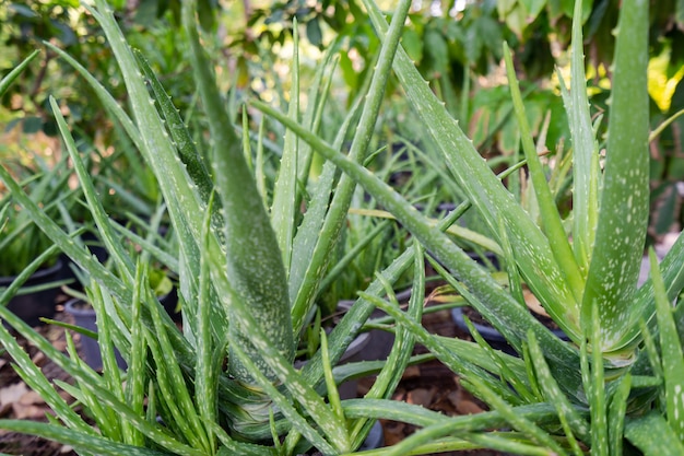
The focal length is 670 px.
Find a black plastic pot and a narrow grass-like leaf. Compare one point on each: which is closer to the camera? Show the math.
Black plastic pot: at (492, 332), depth ≈ 113.1 cm
Narrow grass-like leaf: at (205, 345), depth ≈ 69.1 cm
Depths: 69.1 < 113.1
Answer: narrow grass-like leaf
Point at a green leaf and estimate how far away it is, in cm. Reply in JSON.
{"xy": [543, 190], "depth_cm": 75.1}
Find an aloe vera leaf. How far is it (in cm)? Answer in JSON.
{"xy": [145, 149], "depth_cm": 76.0}
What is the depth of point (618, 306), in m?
0.71
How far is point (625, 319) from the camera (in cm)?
72.4
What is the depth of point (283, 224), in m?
0.85
